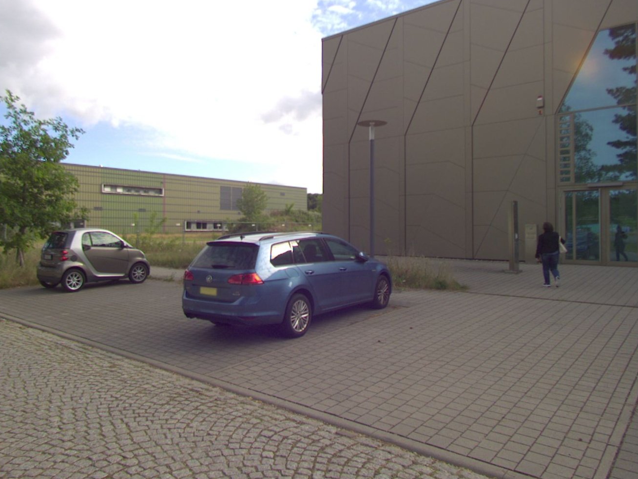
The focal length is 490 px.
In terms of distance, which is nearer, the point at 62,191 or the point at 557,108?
the point at 62,191

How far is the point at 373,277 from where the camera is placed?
8.74m

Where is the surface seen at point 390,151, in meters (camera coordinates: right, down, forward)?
(2.95, -3.58, 20.57)

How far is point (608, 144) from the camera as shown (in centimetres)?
3830

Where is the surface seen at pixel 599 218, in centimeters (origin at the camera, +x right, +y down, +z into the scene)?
(887, -66, 1626)

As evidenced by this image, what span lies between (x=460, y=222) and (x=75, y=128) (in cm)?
1398

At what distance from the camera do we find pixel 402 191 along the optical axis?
20.3m

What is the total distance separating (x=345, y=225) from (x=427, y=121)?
5.58 meters

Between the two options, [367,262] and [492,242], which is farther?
[492,242]

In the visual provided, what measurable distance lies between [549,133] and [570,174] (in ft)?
4.92

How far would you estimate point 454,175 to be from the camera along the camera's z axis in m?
19.0

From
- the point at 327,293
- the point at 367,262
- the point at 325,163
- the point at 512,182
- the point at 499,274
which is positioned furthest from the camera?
the point at 325,163

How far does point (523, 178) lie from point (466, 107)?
3390 millimetres

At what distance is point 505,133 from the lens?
17834 millimetres

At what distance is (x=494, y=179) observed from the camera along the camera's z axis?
18.1 m

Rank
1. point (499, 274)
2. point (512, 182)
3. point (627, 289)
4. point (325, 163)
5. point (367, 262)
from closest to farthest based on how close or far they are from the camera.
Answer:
point (367, 262)
point (627, 289)
point (499, 274)
point (512, 182)
point (325, 163)

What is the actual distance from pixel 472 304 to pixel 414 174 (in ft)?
36.7

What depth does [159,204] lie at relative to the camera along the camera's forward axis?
77212 mm

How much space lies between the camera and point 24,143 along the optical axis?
14434mm

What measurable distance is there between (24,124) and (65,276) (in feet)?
17.8

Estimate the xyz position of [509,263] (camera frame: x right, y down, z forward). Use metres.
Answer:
(6.59, 0.78, 17.64)

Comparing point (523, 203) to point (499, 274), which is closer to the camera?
point (499, 274)

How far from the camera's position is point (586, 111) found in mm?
16324
